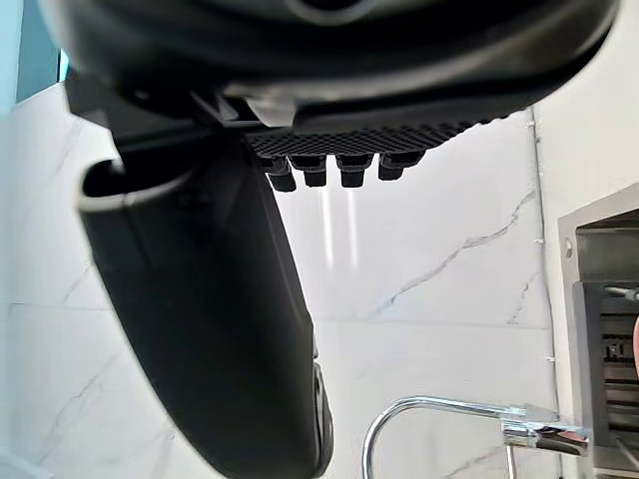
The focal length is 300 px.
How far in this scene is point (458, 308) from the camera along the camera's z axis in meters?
0.594

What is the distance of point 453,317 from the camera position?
596 millimetres

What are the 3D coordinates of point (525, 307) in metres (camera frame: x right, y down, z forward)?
(0.363, 0.119, 0.555)

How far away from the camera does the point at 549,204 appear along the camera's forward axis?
0.519m

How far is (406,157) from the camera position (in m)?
0.119

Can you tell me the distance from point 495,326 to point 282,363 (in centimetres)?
61.8

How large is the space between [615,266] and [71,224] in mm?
1446

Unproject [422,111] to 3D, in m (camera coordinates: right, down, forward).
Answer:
(0.018, -0.025, 0.058)

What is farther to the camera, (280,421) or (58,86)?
(58,86)

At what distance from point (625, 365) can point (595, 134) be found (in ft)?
0.937

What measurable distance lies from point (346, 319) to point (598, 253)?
0.447m

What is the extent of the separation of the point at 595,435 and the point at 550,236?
303 mm

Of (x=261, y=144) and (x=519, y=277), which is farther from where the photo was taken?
(x=519, y=277)

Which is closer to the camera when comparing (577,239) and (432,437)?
(577,239)

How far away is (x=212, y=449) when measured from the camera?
0.061 m

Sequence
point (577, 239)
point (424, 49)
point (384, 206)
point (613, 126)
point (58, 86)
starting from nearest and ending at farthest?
1. point (424, 49)
2. point (613, 126)
3. point (577, 239)
4. point (384, 206)
5. point (58, 86)

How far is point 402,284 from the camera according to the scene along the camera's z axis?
0.634 meters

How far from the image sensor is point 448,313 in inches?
23.63

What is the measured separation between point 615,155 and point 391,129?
38.6 centimetres

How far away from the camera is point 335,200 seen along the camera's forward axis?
0.699 metres

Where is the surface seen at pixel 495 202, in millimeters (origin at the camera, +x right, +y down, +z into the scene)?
(323, -79, 582)

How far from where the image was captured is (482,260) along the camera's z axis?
1.917 ft

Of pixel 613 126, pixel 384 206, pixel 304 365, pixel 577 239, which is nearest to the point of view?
pixel 304 365
